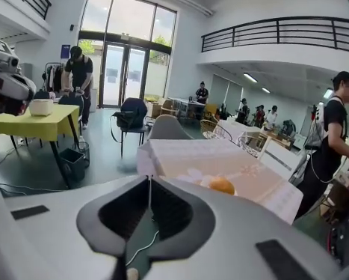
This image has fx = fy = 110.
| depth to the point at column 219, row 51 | 330 cm |
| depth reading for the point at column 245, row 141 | 186 cm |
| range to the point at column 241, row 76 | 536 cm |
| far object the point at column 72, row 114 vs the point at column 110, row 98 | the point at column 110, row 98 |
